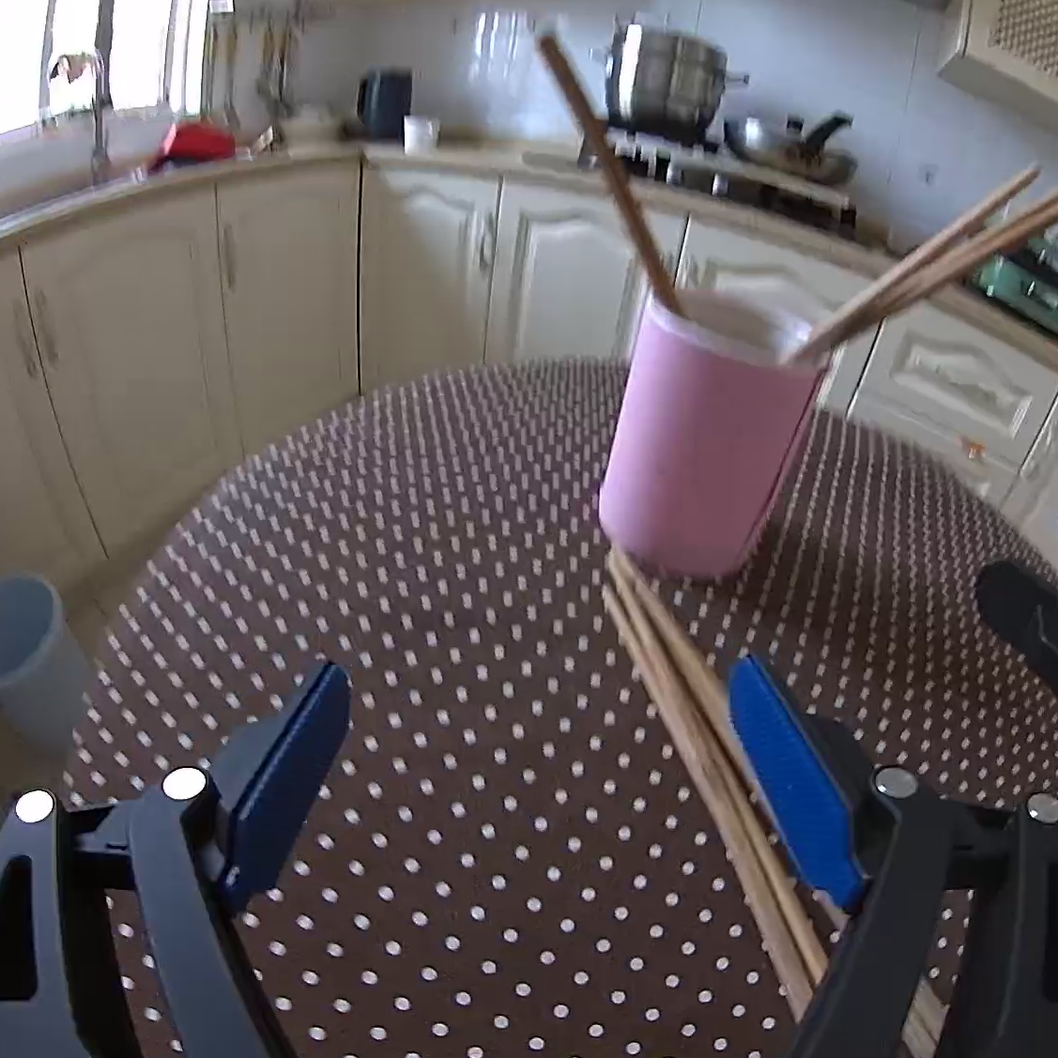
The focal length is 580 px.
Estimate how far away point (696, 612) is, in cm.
24.2
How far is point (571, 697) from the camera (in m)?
0.201
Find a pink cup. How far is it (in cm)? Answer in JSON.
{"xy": [712, 428], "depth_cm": 21.5}
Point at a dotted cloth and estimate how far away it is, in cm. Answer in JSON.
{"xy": [509, 907], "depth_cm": 13.8}
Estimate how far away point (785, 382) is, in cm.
19.8
